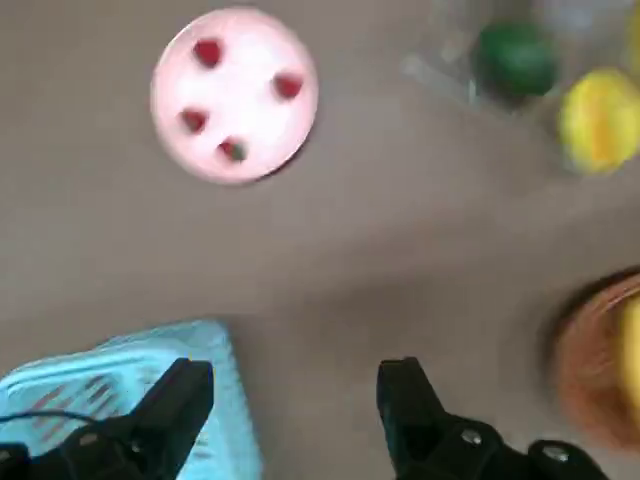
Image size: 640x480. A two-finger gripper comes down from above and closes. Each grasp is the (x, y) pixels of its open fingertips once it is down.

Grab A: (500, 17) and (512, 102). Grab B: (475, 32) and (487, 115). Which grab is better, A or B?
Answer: A

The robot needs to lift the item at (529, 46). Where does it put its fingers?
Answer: [[488, 87], [549, 28]]

